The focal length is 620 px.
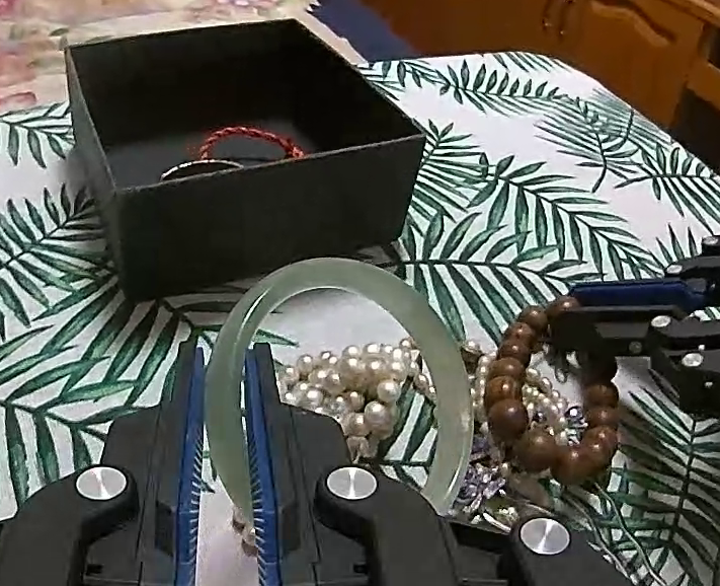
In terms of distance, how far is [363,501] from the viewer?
80mm

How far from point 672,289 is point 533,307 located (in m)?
0.06

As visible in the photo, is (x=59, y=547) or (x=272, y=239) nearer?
(x=59, y=547)

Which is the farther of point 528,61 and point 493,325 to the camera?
point 528,61

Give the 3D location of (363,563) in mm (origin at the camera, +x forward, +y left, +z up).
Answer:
(74, -2, -34)

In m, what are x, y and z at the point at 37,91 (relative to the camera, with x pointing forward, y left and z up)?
(0.876, 0.518, 0.323)

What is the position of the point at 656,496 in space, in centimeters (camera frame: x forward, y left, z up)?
(21.2, -11.7, -7.9)

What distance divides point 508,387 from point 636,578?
0.09m

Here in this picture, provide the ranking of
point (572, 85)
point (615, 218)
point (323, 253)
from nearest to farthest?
1. point (323, 253)
2. point (615, 218)
3. point (572, 85)

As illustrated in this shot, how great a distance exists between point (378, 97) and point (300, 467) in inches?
8.34

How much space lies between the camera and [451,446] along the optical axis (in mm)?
154

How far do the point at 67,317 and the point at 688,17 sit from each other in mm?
1319

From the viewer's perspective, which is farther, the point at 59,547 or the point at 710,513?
the point at 710,513

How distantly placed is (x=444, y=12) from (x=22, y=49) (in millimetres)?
1220

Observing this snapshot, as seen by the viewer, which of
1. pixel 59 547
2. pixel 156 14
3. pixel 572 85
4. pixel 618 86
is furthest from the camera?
pixel 618 86

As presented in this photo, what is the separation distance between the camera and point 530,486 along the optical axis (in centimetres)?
20.4

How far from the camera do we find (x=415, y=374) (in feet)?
0.76

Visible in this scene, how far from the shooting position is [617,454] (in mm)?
223

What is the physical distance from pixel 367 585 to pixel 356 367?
0.14 m

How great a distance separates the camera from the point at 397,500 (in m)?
0.08

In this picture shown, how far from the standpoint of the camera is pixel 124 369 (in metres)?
0.21

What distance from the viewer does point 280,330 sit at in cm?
24.0

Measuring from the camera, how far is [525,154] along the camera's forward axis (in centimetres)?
36.6
